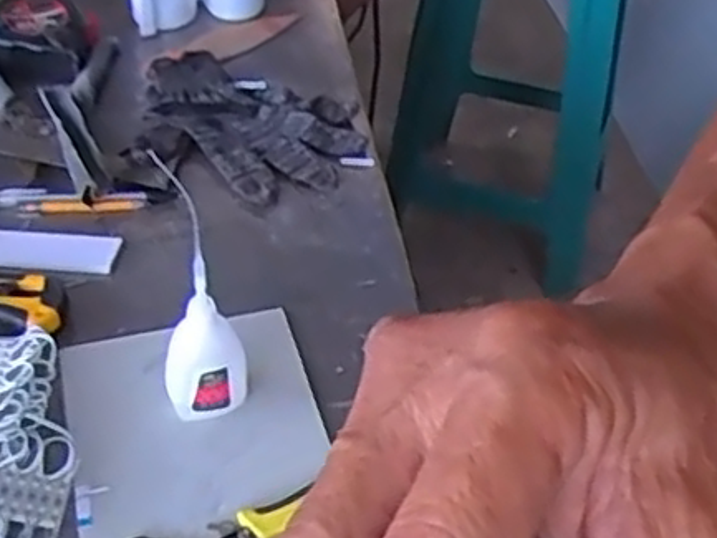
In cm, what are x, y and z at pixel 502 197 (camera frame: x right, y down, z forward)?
(26.6, -13.1, 183.1)

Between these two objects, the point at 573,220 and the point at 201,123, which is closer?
the point at 201,123

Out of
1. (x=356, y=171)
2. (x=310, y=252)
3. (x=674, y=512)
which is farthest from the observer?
(x=356, y=171)

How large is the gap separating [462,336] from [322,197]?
55.6cm

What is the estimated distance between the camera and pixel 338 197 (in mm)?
735

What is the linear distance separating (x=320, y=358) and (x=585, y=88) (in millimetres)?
1102

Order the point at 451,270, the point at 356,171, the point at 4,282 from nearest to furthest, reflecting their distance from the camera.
the point at 4,282, the point at 356,171, the point at 451,270

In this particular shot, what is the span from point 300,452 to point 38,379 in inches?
6.03

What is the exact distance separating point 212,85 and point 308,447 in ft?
1.19

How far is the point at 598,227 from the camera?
1899mm

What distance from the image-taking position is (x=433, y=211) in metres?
1.89

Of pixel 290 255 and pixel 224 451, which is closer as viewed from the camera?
pixel 224 451

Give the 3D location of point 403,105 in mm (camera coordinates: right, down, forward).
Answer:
(82, -301, 1821)

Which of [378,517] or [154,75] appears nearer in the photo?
[378,517]

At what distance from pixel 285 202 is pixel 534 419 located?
56.9cm

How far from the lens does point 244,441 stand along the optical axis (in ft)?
1.88

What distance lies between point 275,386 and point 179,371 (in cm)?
6.9

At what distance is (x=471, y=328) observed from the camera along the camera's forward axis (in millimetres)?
184

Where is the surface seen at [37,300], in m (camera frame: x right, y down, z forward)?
(-0.196, 0.019, 0.616)

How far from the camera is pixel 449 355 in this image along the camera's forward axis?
0.18 m

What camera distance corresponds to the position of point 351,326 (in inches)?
25.11

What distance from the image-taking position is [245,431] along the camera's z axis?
0.58m

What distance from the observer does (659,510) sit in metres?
0.18
